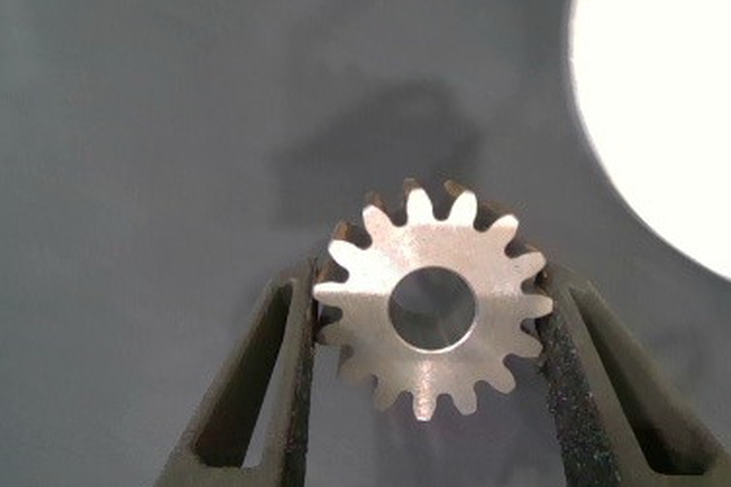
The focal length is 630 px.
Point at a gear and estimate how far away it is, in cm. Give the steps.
Location: (396, 245)
Opposite edges: (374, 402), (485, 206)
Span in pixels = √((485 - 374)² + (402 - 206)²) = 225 px
Physical span ≈ 4.0 cm
Distance = focal length · physical span / span in pixels = 630 · 4.0 / 225 = 11.2 cm
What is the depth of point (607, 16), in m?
0.170
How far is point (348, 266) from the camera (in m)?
0.108
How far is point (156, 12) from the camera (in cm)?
17.3
